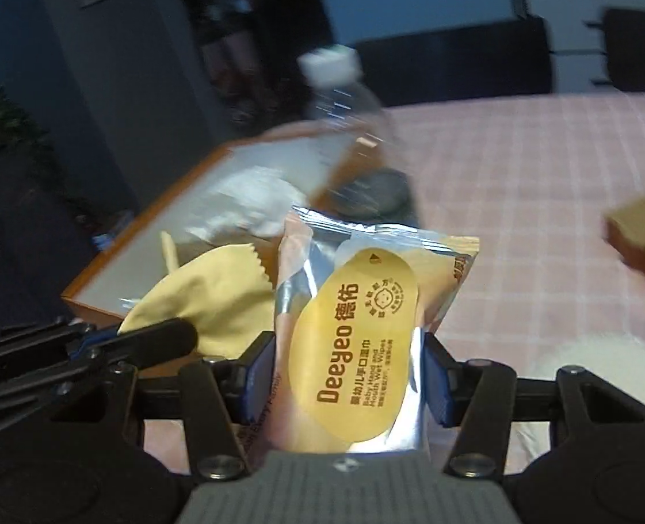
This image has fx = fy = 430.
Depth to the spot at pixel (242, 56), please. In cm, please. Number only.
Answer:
281.3
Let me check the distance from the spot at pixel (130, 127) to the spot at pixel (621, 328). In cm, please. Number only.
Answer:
258.6
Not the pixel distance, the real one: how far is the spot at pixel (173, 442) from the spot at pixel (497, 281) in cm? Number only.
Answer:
33.3
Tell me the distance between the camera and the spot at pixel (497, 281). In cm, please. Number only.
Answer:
37.4
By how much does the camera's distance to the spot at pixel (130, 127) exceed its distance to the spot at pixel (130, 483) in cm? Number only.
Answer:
224.8
